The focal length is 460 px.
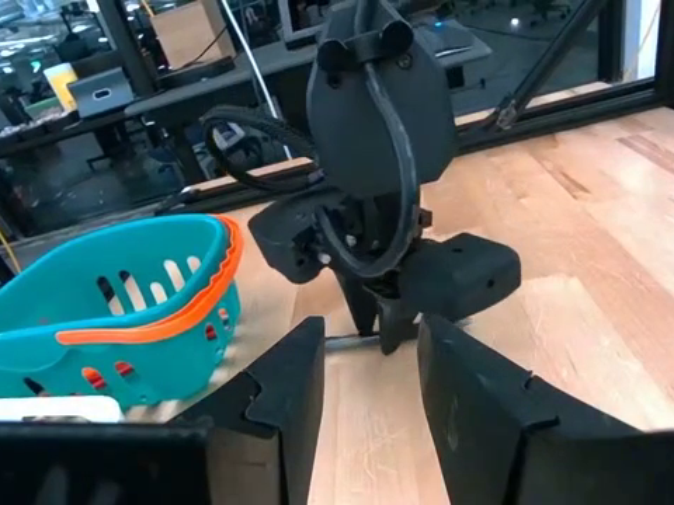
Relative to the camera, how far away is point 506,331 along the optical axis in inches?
12.80

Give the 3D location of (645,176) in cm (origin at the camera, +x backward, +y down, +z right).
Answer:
(-45.8, -7.7, 31.1)

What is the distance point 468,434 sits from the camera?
3.01 inches

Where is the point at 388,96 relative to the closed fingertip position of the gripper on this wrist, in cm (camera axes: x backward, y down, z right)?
(-8.8, -8.8, 1.3)

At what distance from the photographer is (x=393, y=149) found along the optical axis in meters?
0.203

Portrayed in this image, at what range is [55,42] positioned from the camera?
300.3cm

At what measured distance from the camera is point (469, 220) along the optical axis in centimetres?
47.3

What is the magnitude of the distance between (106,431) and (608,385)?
301 mm

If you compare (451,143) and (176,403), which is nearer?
(451,143)

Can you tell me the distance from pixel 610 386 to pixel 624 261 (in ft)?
0.434

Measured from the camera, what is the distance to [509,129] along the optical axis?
61.8 cm

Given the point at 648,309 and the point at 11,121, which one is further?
the point at 11,121

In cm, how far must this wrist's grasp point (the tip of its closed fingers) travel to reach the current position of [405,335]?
23.1

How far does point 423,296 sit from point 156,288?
0.305 m

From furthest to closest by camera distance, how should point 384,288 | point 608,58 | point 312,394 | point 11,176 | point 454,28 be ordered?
point 11,176
point 608,58
point 454,28
point 384,288
point 312,394

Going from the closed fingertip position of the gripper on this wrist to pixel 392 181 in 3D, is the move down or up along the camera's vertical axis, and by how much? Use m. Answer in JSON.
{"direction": "up", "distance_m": 0.053}

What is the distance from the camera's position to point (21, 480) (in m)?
0.035

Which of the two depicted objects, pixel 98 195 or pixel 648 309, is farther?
pixel 98 195

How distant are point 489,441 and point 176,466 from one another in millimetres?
51

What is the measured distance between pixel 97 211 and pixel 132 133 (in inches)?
24.62

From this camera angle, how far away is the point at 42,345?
294mm

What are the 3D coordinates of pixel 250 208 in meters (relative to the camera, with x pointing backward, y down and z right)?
(-0.667, -0.065, -0.127)

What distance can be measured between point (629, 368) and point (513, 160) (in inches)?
13.91

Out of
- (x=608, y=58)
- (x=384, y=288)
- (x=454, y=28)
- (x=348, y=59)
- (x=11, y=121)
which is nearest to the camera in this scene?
(x=348, y=59)

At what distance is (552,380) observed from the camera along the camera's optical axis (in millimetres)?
280

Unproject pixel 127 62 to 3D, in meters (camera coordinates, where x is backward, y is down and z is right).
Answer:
(-1.003, -0.423, -0.467)

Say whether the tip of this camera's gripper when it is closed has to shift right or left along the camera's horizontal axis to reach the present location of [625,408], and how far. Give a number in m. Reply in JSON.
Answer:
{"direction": "right", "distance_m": 0.152}
